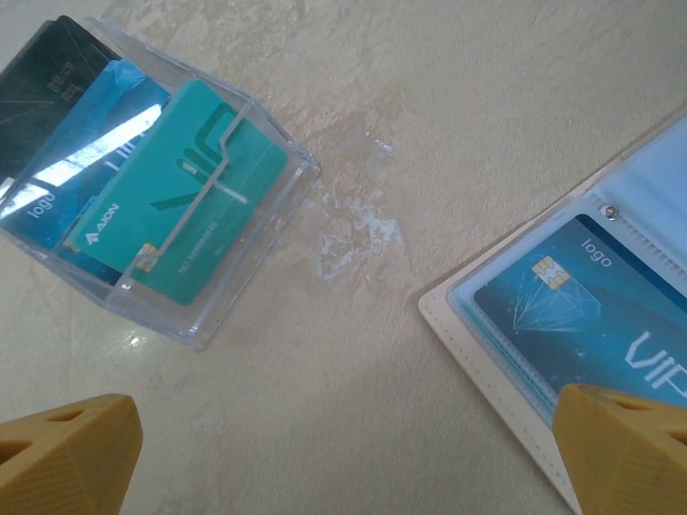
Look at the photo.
From the blue credit card at [580, 302] to the teal card at [184, 205] it is 0.16 m.
The card holder at [505, 343] lies at a distance from the surface at [525, 184] of about 0.07 m.
The segment joining the surface at [448, 289] and the black card at [48, 75] has a length of 0.20 m.
Of the black card at [48, 75] and the card holder at [505, 343], the more distant from the viewpoint is the black card.
In this image, the depth of the blue credit card at [580, 302] is roughly 0.15 m.
The distance of the surface at [274, 338] from the surface at [444, 88] is about 0.14 m.
